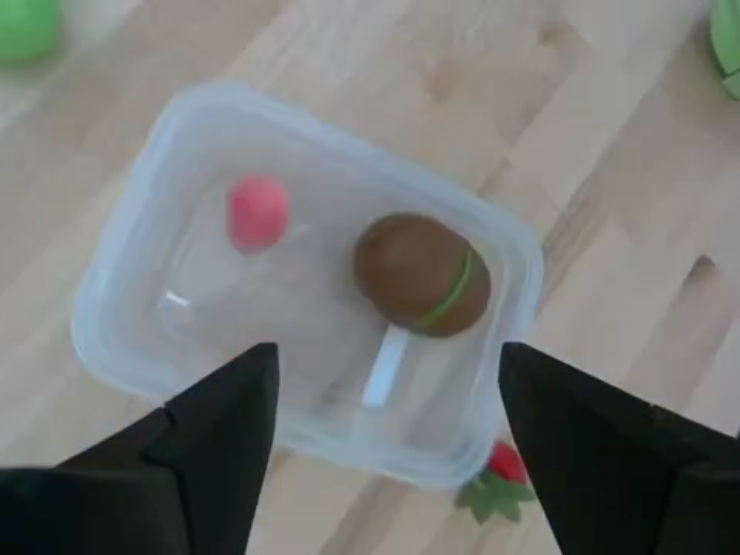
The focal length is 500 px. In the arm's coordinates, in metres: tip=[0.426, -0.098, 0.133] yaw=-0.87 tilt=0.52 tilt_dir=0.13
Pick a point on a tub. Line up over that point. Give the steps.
Tub: pixel (145, 278)
Spot straight below the gripper: (286, 346)
Offset right in the picture ≈ -0.064 m
Offset up in the picture ≈ 0.032 m
Picture right, in the arm's axes = (cos(yaw), sin(yaw)) = (cos(-0.87), sin(-0.87)) = (0.645, -0.764)
Picture up, in the arm's axes = (-sin(yaw), cos(yaw)) = (0.764, 0.645)
Move = offset right · picture right + offset up · picture up = -0.064 · (0.645, -0.764) + 0.032 · (0.764, 0.645) = (-0.017, 0.070) m
New position = tip + move = (0.426, -0.098) + (-0.017, 0.070) = (0.409, -0.028) m
Distance to move = √((-0.017)² + 0.070²) = 0.072 m
Lined up before moving (within 0.02 m)? 0.072 ≥ 0.02, so no
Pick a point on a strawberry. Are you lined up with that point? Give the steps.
Strawberry: pixel (503, 461)
Spot straight below the gripper: (286, 346)
Offset right in the picture ≈ 0.103 m
Offset up in the picture ≈ -0.057 m
Picture right, in the arm's axes = (cos(yaw), sin(yaw)) = (cos(-0.87), sin(-0.87)) = (0.645, -0.764)
Picture up, in the arm's axes = (-sin(yaw), cos(yaw)) = (0.764, 0.645)
Move = offset right · picture right + offset up · picture up = 0.103 · (0.645, -0.764) + (-0.057) · (0.764, 0.645) = (0.023, -0.115) m
New position = tip + move = (0.426, -0.098) + (0.023, -0.115) = (0.449, -0.213) m
Distance to move = √(0.023² + (-0.115)²) = 0.117 m
Lined up (within 0.02 m)? 0.117 ≥ 0.02, so no
